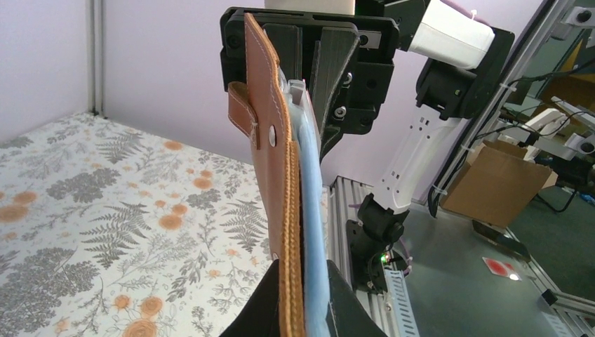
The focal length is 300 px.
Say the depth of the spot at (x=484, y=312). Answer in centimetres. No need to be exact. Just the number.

62

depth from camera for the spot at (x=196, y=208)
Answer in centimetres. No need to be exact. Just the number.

63

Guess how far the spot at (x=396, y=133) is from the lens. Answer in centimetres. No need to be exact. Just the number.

85

